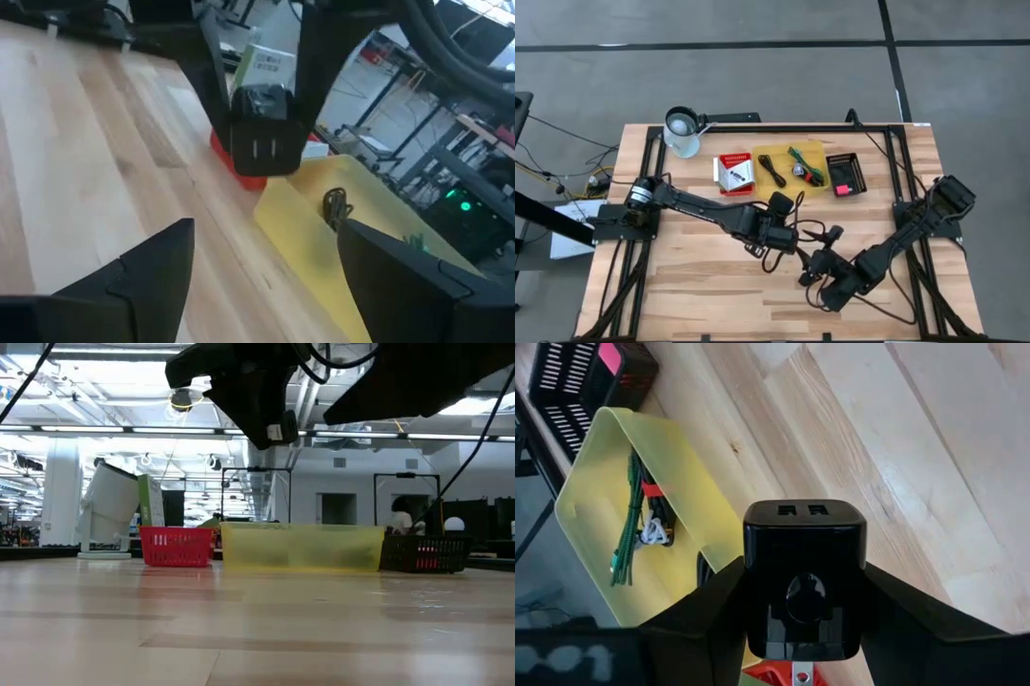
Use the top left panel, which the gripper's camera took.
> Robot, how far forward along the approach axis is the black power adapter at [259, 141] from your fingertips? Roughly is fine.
About 5 centimetres along the axis.
